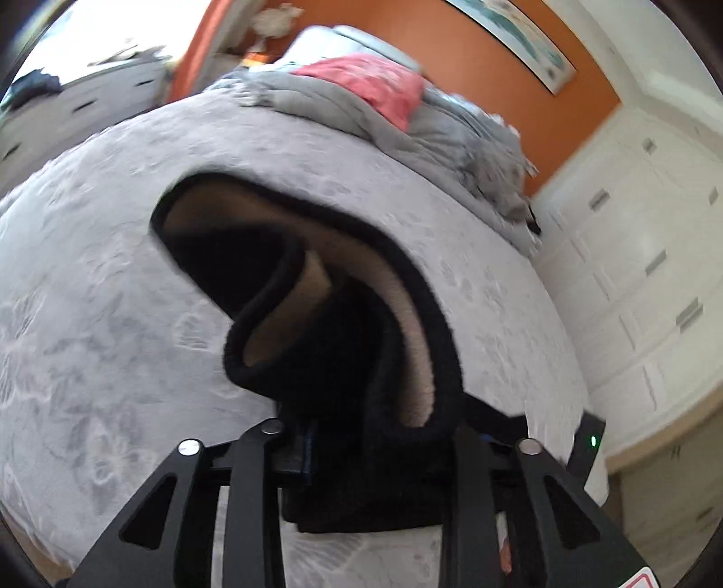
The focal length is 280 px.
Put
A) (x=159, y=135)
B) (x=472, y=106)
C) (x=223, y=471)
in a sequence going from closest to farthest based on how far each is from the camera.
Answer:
(x=223, y=471), (x=159, y=135), (x=472, y=106)

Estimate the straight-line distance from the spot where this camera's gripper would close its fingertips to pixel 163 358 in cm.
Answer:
21.0

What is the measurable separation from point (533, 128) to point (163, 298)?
252.4 centimetres

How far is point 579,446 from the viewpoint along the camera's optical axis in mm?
179

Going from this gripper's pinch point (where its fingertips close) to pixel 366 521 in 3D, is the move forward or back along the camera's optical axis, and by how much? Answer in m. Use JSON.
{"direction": "forward", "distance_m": 0.088}

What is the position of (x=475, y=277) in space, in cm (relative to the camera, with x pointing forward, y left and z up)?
(73.9, -31.2, 7.4)

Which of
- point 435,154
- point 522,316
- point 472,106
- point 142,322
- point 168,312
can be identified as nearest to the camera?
point 142,322

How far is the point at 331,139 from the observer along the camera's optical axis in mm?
799

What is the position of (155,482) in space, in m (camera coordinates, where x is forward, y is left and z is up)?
(0.047, 0.055, -0.047)

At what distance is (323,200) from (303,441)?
521 millimetres

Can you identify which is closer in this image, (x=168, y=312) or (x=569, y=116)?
(x=168, y=312)

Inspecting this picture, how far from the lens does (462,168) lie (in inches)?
50.49

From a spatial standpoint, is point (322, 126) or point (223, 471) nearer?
point (223, 471)

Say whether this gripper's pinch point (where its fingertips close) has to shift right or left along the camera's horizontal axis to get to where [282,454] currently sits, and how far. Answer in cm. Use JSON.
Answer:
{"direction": "left", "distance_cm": 2.4}

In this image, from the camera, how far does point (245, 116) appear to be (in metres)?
0.59

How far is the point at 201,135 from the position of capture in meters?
0.44

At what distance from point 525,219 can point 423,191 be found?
75.8cm

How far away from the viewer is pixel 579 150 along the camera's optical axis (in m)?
1.66

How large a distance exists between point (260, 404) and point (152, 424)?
0.366ft

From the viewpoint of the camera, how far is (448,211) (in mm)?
966

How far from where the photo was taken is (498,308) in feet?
2.33

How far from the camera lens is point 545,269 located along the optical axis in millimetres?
1957

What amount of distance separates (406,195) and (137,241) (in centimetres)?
74.7

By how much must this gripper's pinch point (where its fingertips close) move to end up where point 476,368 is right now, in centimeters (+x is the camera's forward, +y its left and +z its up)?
(35.5, -21.3, -8.6)

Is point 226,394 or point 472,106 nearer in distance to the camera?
point 226,394

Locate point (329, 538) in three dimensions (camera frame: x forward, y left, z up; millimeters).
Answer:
(199, 33, -226)

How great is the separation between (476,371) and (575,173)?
8.288 ft
